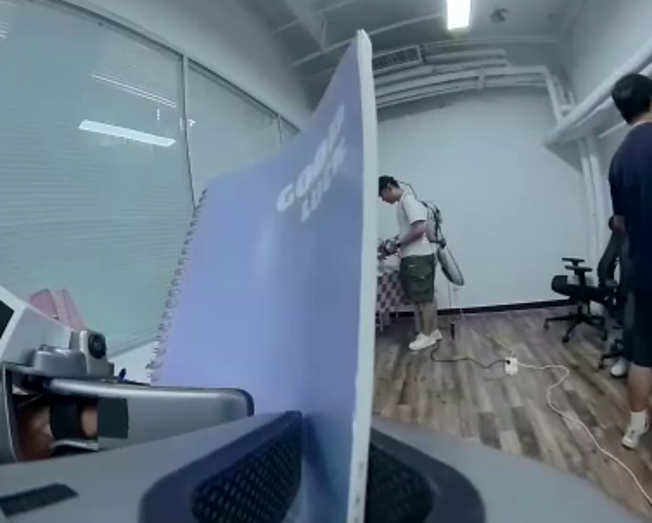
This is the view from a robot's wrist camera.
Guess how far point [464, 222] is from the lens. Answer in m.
Estimated at 2.875 m.
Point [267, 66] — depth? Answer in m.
I'd say 2.087 m.
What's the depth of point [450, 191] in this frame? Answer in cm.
I'd estimate 290.8 cm.
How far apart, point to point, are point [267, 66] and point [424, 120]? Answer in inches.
My estimate is 75.8 in.
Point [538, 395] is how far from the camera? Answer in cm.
About 123.9 cm.
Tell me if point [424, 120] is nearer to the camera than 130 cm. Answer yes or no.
no
